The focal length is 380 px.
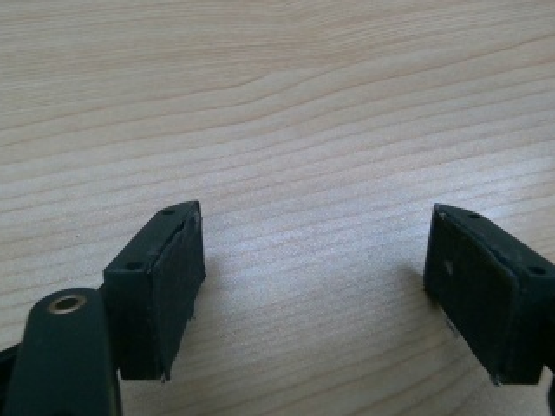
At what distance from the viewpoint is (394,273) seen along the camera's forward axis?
0.354ft

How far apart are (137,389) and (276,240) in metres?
0.053

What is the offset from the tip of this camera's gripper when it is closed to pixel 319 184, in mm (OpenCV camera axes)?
(4, -15, 9)

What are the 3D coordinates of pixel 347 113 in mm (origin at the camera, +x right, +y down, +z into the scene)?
(26, -35, 138)

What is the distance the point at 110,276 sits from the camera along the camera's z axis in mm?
63

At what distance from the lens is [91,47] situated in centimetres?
15.6

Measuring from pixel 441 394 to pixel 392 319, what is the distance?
2.1cm

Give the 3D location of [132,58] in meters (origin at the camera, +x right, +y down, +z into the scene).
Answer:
(-0.059, -0.061, 0.153)

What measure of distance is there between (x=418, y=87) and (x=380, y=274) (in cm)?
8.0

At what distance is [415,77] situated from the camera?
0.148m

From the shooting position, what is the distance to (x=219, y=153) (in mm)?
129

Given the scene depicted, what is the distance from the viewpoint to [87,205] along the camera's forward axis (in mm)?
118

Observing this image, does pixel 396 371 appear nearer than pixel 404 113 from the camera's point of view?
Yes

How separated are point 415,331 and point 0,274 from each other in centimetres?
11.7

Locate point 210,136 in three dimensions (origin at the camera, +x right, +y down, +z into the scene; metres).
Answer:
(-0.023, -0.025, 0.132)

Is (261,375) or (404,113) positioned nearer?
(261,375)

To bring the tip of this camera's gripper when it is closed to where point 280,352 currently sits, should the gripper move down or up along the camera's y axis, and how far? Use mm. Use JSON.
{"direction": "down", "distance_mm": 30}

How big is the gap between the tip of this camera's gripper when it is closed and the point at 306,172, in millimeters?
23

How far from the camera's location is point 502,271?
0.216 feet

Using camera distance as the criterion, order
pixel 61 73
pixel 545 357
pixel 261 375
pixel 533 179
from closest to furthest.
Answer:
pixel 545 357
pixel 261 375
pixel 533 179
pixel 61 73

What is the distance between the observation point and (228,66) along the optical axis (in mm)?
150

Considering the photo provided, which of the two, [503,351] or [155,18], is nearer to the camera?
[503,351]

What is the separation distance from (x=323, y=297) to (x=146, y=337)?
0.052m

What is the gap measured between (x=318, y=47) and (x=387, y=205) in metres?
0.078

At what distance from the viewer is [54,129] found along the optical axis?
0.134 metres

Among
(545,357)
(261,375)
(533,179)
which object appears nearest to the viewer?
(545,357)

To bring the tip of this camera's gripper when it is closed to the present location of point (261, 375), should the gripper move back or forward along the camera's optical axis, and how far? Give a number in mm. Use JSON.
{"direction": "back", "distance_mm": 19}
